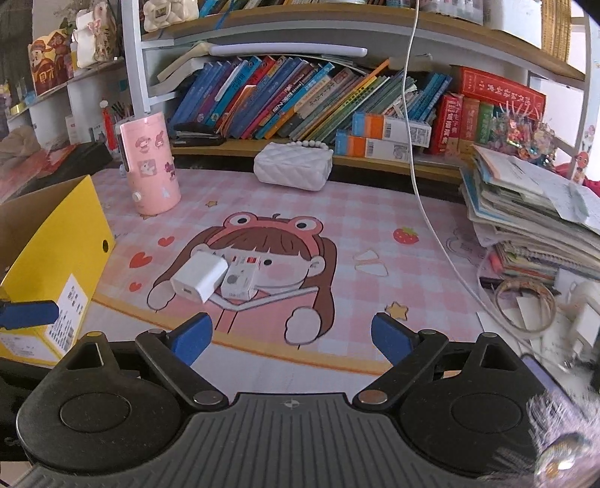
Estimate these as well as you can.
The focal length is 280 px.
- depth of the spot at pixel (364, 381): 207 mm
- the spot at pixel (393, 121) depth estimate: 427 mm
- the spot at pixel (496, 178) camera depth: 245 mm
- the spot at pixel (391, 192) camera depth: 463 mm
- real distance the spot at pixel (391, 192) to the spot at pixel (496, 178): 226 mm
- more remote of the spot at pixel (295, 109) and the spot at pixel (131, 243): The spot at pixel (295, 109)
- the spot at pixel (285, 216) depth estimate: 403 mm
